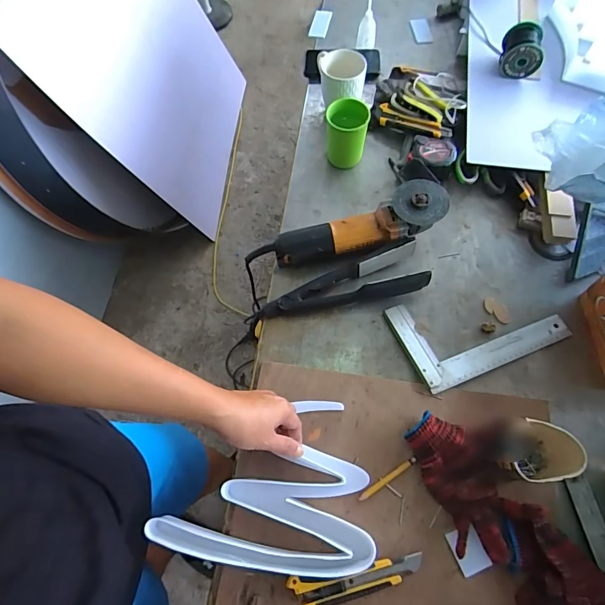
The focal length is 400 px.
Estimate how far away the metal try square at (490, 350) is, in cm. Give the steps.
Edge pixels: (420, 376), (557, 315)
Physical span ≈ 23.7 cm
Apparent span = √((557 - 420)² + (376 - 315)²) = 150 px
Distance from the camera = focal length · physical span / apparent span = 400 · 23.7 / 150 = 63.2 cm
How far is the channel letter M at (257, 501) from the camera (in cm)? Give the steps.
Edge pixels: (145, 530), (376, 546)
Physical span ≈ 30.9 cm
Apparent span = √((376 - 145)² + (546 - 530)²) = 232 px
Distance from the camera = focal length · physical span / apparent span = 400 · 30.9 / 232 = 53.3 cm
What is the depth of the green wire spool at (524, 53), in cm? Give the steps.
Edge pixels: (521, 22), (521, 79)
Physical span ≈ 11.0 cm
Apparent span = 79 - 22 = 57 px
Distance from the camera = focal length · physical span / apparent span = 400 · 11.0 / 57 = 77.2 cm
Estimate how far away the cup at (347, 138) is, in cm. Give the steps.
Edge pixels: (347, 98), (347, 169)
Physical span ≈ 13.5 cm
Apparent span = 169 - 98 = 71 px
Distance from the camera = focal length · physical span / apparent span = 400 · 13.5 / 71 = 76.1 cm
